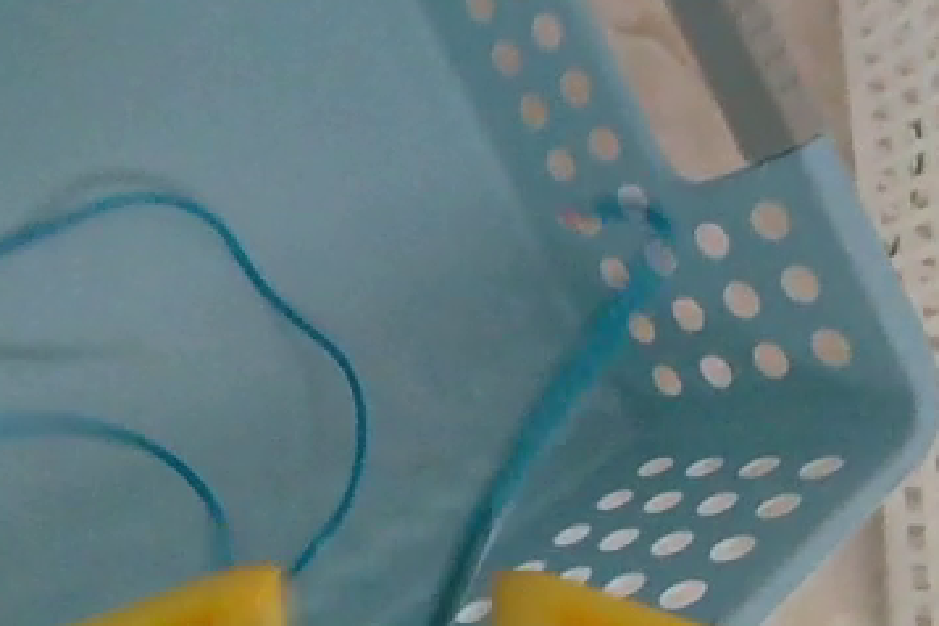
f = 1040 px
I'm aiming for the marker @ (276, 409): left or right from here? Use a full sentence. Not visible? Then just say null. null
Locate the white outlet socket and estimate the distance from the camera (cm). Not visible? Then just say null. null
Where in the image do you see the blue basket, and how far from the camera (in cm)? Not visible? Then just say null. (714, 472), 22.4 cm
